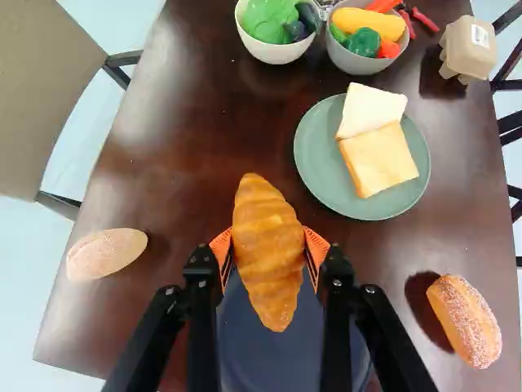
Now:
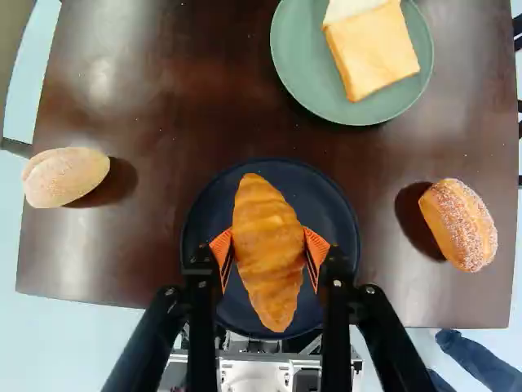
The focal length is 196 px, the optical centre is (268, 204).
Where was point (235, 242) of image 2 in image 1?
moved
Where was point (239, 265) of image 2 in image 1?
moved
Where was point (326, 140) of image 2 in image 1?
[339, 229]
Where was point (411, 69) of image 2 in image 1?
[411, 176]
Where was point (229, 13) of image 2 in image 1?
[261, 122]
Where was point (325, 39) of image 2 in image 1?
[337, 146]
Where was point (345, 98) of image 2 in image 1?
[355, 195]
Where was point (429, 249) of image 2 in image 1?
[439, 341]
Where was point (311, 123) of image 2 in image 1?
[326, 214]
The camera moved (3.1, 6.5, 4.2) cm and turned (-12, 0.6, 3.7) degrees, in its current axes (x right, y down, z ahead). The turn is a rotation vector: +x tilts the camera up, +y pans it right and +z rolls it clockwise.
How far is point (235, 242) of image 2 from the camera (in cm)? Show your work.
Match in image 1: it moved, so can't triangulate
Estimated depth: about 16.6 cm
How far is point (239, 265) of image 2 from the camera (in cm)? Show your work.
Match in image 1: it moved, so can't triangulate
Estimated depth: about 16.2 cm
